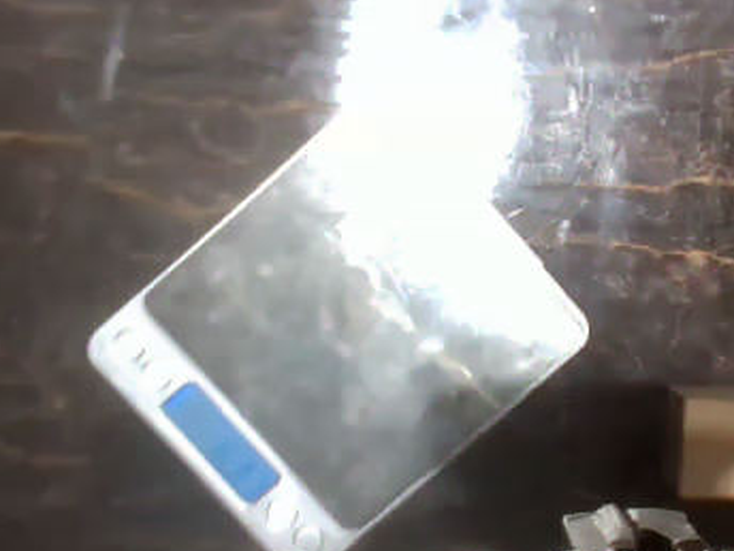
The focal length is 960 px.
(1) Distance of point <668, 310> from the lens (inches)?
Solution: It's roughly 14.4 inches from the lens.
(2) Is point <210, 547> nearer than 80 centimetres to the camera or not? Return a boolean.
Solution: True
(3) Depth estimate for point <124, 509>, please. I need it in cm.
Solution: Roughly 38.5 centimetres.
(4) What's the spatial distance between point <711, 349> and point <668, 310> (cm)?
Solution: About 2.3 centimetres, straight-line.
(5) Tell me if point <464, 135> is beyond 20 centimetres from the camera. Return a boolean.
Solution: True
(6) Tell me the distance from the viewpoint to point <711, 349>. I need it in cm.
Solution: Somewhere near 36.5 centimetres.
